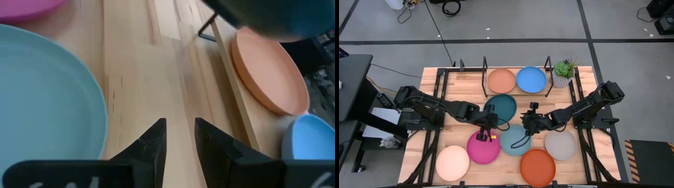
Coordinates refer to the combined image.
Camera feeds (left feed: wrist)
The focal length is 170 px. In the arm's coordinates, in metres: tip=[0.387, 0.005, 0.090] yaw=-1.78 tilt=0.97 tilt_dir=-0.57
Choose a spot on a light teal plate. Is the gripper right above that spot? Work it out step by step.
Light teal plate: at (42, 104)
Going straight down, the gripper lands at: (133, 151)
Error right in the picture ≈ -0.097 m
Error up in the picture ≈ 0.034 m
Picture right, in the arm's axes = (cos(yaw), sin(yaw)) = (cos(-1.78), sin(-1.78)) = (-0.208, -0.978)
Picture up, in the arm's axes = (-sin(yaw), cos(yaw)) = (0.978, -0.208)
Move = error right · picture right + error up · picture up = -0.097 · (-0.208, -0.978) + 0.034 · (0.978, -0.208) = (0.053, 0.088) m
New position = tip + move = (0.387, 0.005) + (0.053, 0.088) = (0.440, 0.093) m
Length of the move = √(0.053² + 0.088²) = 0.103 m
Lined up (within 0.02 m)? 0.103 ≥ 0.02, so no
